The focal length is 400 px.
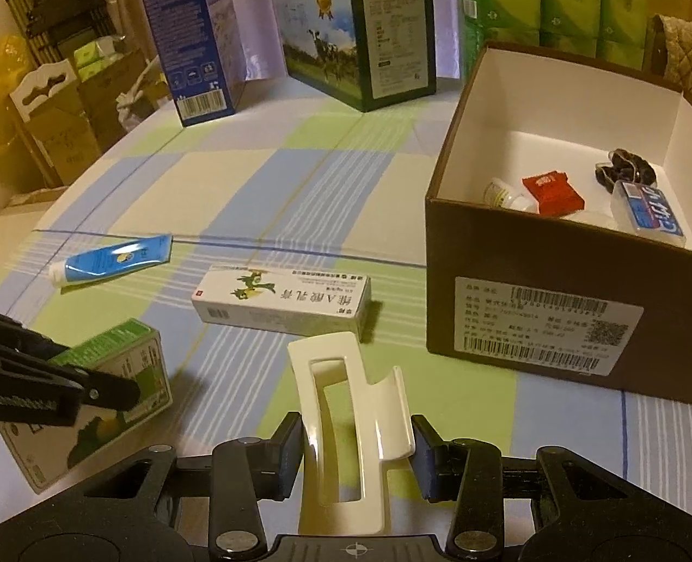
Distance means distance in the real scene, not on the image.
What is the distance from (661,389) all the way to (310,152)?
1.398ft

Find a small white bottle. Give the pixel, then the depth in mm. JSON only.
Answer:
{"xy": [501, 195], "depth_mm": 324}

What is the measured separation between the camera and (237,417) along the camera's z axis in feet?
0.791

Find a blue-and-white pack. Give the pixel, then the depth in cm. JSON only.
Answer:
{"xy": [648, 214], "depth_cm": 27.9}

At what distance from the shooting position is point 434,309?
8.85 inches

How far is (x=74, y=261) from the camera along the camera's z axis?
357 mm

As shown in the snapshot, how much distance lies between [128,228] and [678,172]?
636 millimetres

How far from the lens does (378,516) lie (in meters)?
0.112

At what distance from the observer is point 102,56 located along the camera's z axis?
1.143m

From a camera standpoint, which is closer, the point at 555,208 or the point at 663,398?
the point at 663,398

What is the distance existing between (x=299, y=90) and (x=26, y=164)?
127.0cm

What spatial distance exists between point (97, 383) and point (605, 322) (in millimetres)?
264

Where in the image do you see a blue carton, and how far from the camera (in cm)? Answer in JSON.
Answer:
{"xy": [193, 37], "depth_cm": 49.7}

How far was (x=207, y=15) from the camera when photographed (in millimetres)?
477

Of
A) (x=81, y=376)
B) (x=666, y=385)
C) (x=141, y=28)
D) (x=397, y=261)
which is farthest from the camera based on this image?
(x=141, y=28)

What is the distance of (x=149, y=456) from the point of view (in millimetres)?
81

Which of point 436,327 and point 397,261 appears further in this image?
point 397,261

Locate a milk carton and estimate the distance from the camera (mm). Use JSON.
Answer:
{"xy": [362, 37], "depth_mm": 455}

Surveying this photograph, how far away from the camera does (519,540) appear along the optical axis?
6.05 inches

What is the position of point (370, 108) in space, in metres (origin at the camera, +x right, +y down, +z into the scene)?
(0.032, -0.240, 0.531)

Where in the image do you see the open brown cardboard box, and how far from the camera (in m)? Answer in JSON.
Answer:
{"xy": [574, 298], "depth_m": 0.180}

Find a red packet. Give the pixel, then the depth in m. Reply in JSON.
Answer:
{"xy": [552, 192], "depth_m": 0.332}

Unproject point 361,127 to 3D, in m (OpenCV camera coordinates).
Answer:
(0.019, -0.199, 0.501)
